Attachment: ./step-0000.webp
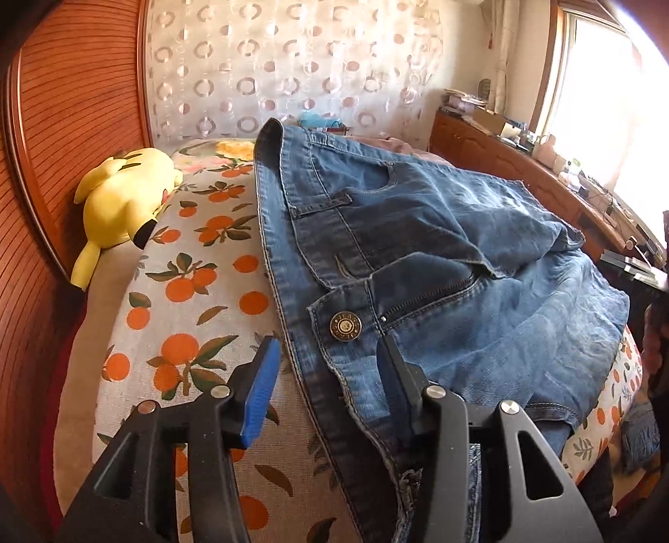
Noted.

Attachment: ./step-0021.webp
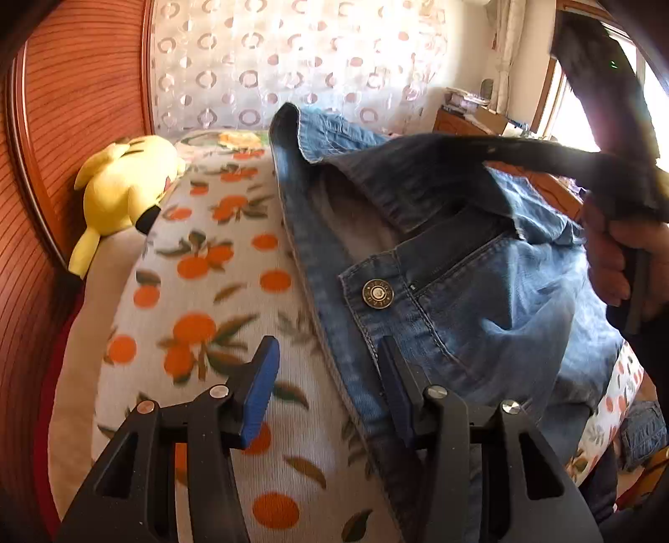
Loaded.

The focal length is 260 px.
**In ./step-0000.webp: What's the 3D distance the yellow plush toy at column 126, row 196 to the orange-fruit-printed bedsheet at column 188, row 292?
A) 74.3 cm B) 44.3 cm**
B

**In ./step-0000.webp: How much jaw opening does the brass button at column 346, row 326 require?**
1.9 cm

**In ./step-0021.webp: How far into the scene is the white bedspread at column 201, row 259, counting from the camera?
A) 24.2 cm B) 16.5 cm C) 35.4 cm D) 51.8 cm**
B

